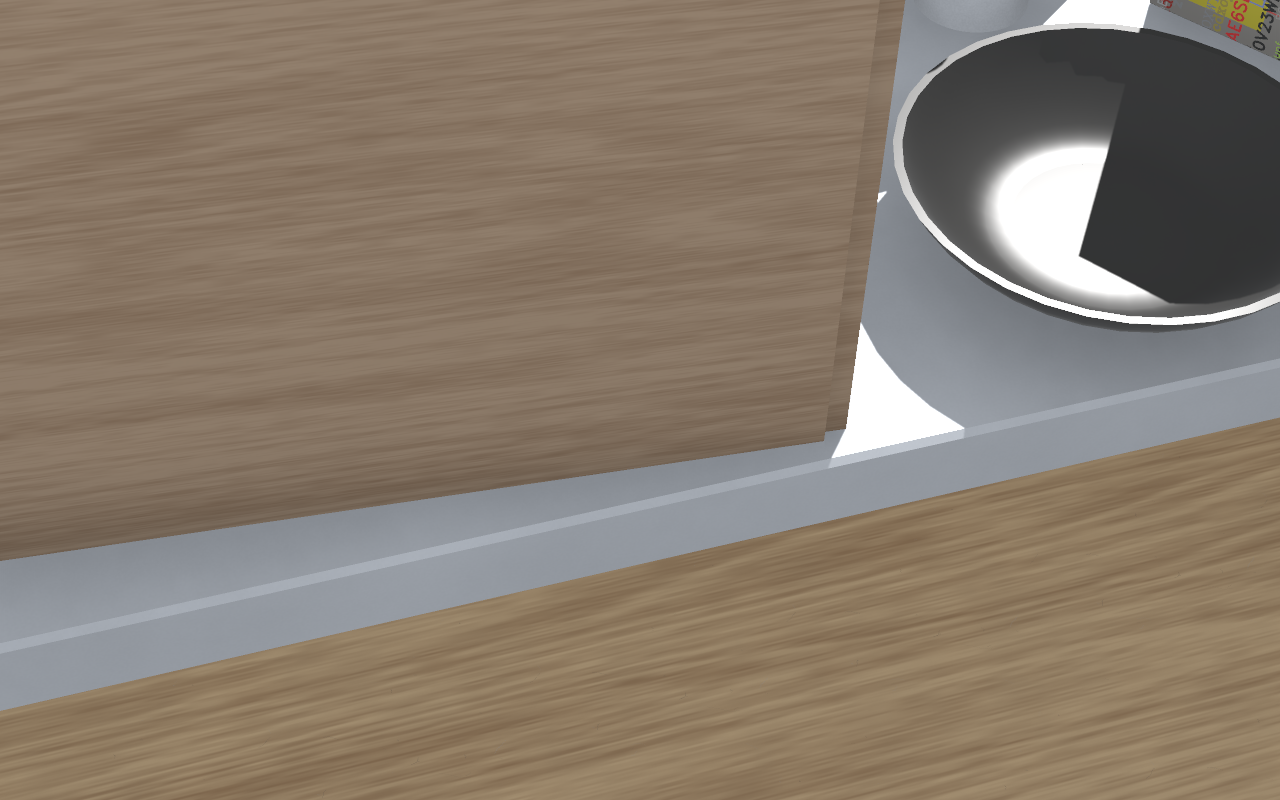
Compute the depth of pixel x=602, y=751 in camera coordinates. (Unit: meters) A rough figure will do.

1.35

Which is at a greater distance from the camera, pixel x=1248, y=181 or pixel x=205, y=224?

pixel x=1248, y=181

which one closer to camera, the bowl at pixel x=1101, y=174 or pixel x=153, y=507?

pixel x=153, y=507

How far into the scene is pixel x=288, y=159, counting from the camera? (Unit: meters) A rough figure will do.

0.47

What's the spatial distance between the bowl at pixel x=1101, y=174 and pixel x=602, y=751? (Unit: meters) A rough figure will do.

0.77

